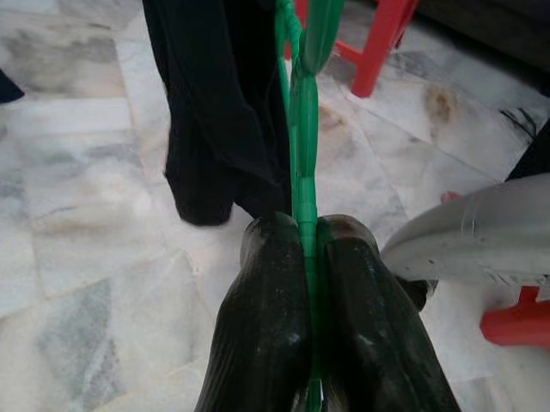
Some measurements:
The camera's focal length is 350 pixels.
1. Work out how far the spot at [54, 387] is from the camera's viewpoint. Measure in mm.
674
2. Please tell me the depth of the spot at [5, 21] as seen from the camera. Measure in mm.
1032
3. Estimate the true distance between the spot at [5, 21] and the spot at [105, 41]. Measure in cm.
28.9
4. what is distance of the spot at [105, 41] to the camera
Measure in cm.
105.2
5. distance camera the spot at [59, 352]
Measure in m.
0.699
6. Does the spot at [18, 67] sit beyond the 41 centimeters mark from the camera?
yes
